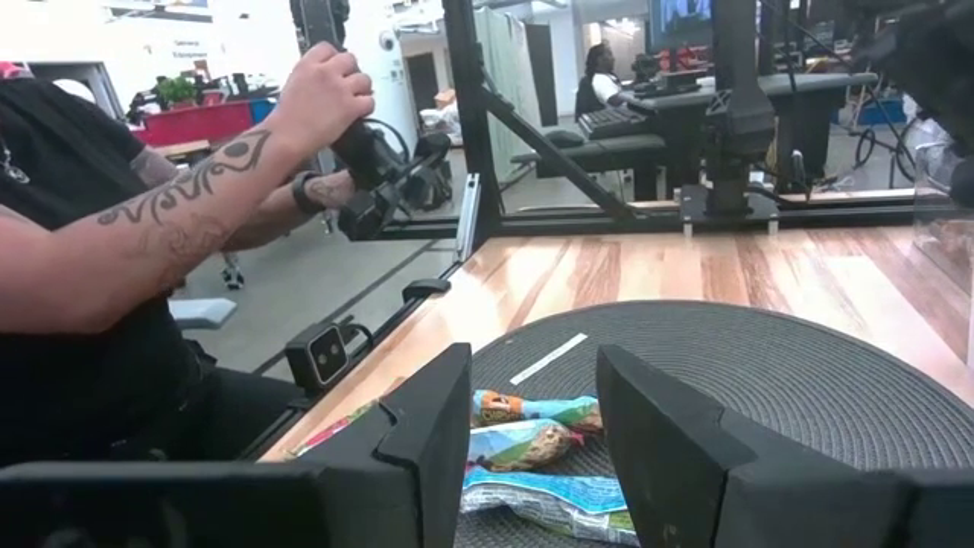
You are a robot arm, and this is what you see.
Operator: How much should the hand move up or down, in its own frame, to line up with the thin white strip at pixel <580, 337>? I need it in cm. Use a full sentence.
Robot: The up/down move of the end effector in its own frame that lines it up with the thin white strip at pixel <580, 337> is 16 cm down.
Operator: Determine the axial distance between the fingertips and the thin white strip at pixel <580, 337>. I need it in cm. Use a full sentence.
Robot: Measured along the approach axis, the fingertips are short of the thin white strip at pixel <580, 337> by 33 cm.
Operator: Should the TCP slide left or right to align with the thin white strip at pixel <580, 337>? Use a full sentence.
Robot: The thin white strip at pixel <580, 337> is positioned to the gripper's right.
